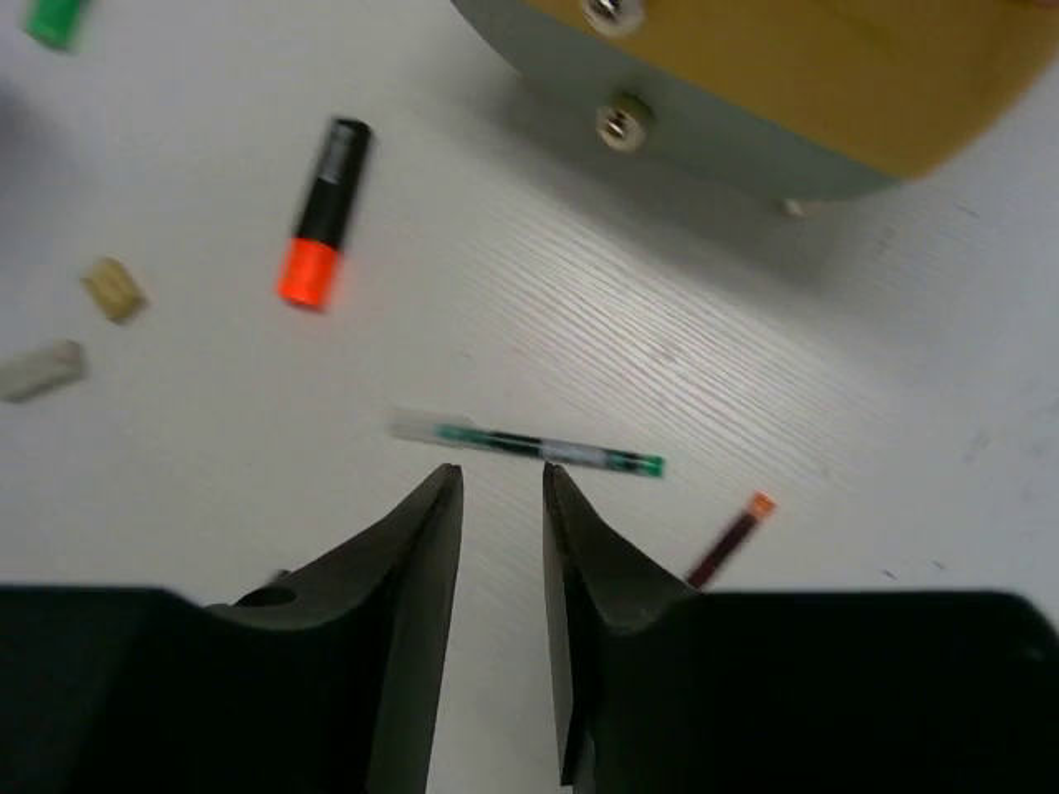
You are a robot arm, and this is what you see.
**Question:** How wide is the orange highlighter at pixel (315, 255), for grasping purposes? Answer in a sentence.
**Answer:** Edge to edge, the orange highlighter at pixel (315, 255) spans 2.3 cm.

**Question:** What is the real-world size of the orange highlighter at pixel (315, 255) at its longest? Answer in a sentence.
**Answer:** The object referred to as the orange highlighter at pixel (315, 255) is roughly 10.5 cm long.

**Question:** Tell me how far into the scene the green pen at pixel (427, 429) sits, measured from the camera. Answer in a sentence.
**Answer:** The depth at the green pen at pixel (427, 429) is 33.6 cm.

